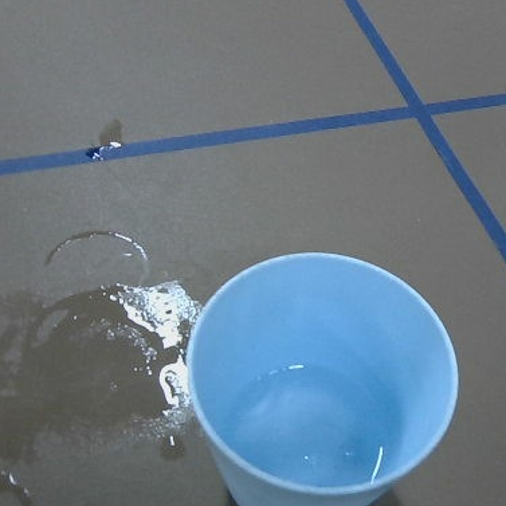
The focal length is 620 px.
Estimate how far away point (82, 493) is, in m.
0.224
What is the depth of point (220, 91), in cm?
36.1
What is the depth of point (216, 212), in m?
0.309
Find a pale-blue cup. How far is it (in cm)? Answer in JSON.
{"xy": [322, 367], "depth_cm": 23.8}
